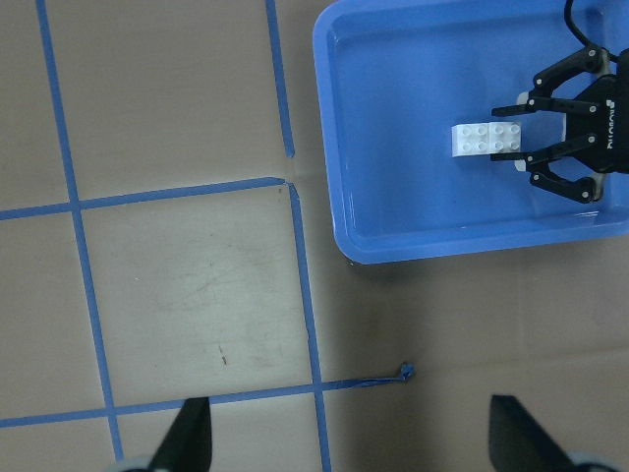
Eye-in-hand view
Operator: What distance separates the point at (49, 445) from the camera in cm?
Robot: Around 53.3 centimeters
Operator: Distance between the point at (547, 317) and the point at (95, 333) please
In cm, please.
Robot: Around 51.6 centimeters
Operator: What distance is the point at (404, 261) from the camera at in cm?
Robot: Around 51.0 centimeters
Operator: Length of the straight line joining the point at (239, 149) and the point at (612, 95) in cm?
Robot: Around 35.3 centimeters
